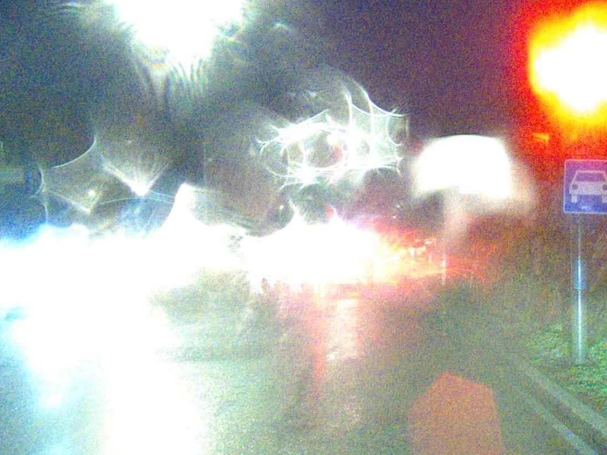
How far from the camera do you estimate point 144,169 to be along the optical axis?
256 feet

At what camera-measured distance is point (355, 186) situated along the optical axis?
7120cm

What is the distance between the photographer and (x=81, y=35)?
20.3 meters

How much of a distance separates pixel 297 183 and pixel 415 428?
64.1 meters

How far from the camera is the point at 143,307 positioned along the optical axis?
70.5 feet

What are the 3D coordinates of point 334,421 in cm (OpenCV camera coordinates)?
(27, 162, 787)

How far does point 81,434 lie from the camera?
24.0 feet

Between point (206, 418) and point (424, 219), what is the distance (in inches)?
697

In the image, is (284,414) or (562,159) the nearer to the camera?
(284,414)

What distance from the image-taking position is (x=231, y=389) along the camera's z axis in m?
9.61

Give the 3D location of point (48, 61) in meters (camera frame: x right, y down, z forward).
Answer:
(-5.50, -3.42, 20.10)

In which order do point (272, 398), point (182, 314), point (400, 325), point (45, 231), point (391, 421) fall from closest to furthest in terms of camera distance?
1. point (391, 421)
2. point (272, 398)
3. point (400, 325)
4. point (182, 314)
5. point (45, 231)

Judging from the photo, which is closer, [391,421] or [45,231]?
[391,421]

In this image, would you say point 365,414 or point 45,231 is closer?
point 365,414

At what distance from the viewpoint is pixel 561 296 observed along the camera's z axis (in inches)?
403

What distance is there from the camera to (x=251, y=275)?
35793mm

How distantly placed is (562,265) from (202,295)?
54.1 ft

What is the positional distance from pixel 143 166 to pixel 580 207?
2744 inches

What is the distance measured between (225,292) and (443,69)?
9070mm

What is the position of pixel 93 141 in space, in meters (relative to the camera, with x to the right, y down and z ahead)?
(-4.65, -1.82, 20.56)

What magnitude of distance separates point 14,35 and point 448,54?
37.1 ft

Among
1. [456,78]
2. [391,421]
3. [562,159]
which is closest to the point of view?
[391,421]

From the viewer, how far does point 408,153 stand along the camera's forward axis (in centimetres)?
2501
